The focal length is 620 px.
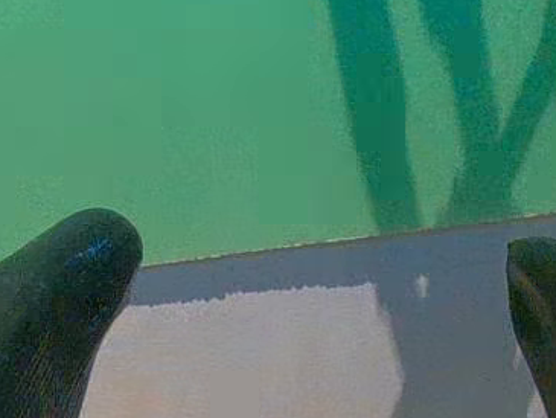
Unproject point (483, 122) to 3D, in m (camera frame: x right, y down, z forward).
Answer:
(0.089, -0.037, 0.268)

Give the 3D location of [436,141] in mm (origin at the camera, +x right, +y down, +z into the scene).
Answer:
(68, -29, 268)

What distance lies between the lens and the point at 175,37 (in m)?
0.219

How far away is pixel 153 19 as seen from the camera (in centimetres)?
21.3

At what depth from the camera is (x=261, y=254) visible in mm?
278

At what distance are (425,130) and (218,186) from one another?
91 millimetres

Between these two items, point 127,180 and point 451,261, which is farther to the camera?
point 451,261

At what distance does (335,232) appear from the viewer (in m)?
0.279

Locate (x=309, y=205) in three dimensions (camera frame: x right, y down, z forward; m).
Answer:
(0.014, -0.002, 0.268)

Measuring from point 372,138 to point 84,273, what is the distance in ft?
0.628

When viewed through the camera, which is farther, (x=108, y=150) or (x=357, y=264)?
(x=357, y=264)

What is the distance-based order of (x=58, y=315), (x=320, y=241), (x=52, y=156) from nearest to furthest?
(x=58, y=315), (x=52, y=156), (x=320, y=241)

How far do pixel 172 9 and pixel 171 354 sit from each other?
0.524 ft

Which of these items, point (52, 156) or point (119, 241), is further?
point (52, 156)

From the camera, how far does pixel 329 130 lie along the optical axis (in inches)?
9.98

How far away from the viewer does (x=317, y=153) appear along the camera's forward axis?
25.7 centimetres

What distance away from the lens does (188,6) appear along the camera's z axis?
0.215m

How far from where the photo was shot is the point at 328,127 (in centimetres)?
25.3

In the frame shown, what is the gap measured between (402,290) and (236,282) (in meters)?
0.088

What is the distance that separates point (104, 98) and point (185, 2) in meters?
0.045

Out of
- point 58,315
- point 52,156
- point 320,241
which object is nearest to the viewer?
point 58,315

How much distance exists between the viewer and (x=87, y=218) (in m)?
0.093

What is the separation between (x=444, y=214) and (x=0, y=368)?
247 mm
